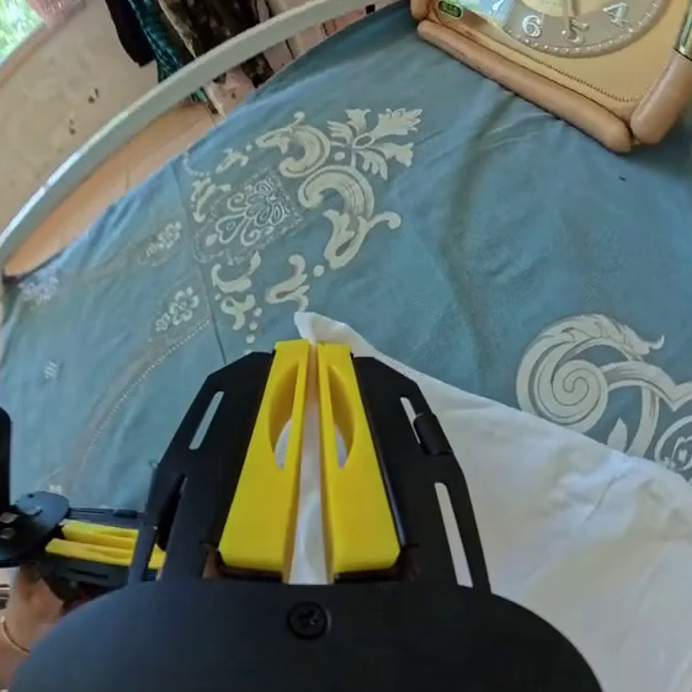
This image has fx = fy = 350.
**Please determine how far apart the blue bedspread located at (501, 246) and pixel (80, 217) are.**
257.4 cm.

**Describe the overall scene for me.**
A black gripper with yellow fingers is pinching the corner of a white cloth above a patterned fabric surface. A second, similar gripper is at the lower left with a hand near it, and part of a clock shows at the top right. A pale curved rail runs along the far edge, with some hanging fabrics beyond it.

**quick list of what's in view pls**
Two black and yellow grippers, a white cloth, a blue patterned cover, part of a clock, a pale curved rail, hanging fabrics and part of a hand.

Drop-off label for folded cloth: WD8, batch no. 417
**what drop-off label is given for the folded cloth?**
The folded cloth's drop-off label is WD8.

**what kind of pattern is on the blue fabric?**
Pale floral and scroll motifs

